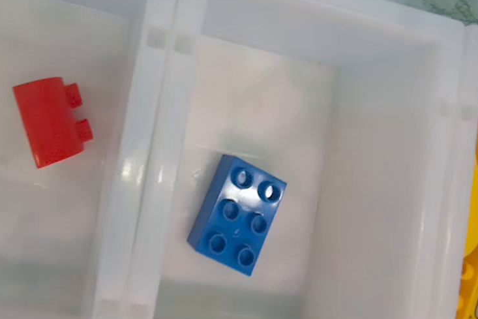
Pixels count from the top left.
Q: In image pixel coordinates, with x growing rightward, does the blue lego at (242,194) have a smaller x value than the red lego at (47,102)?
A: No
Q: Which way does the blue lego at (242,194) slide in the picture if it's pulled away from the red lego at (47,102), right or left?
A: Right
